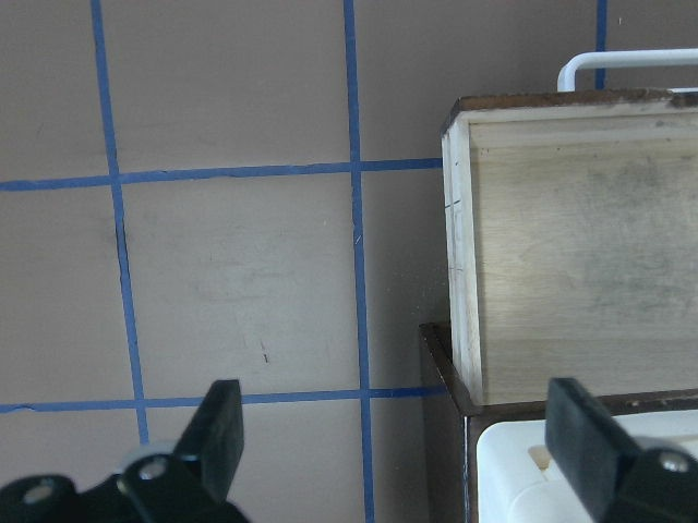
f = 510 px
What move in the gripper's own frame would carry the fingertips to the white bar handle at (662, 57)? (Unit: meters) right: 0.199, up: 0.138, forward: 0.239
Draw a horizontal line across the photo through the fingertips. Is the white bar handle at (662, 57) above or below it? Above
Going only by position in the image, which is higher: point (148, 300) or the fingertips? Point (148, 300)
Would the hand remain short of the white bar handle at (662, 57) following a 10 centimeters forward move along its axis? Yes
